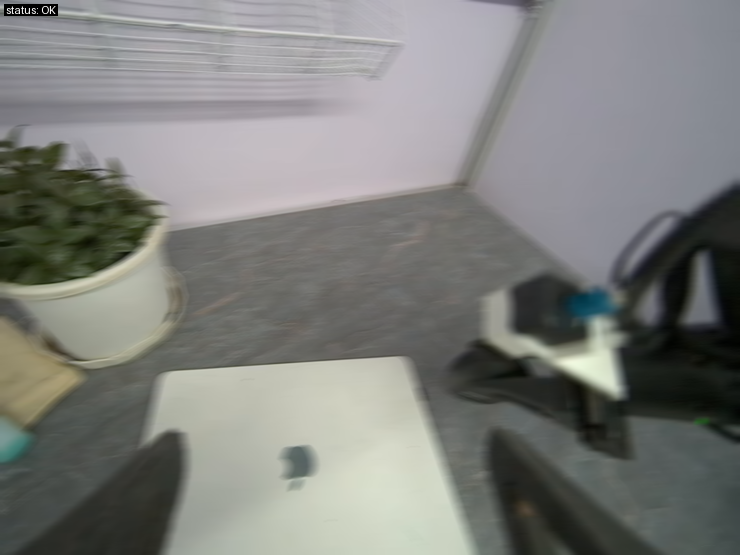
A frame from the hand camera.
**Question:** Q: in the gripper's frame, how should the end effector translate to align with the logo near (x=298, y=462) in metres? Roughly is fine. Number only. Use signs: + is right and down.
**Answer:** (-0.03, 0.22)

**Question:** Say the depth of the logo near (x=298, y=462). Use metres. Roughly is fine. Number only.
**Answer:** 0.32

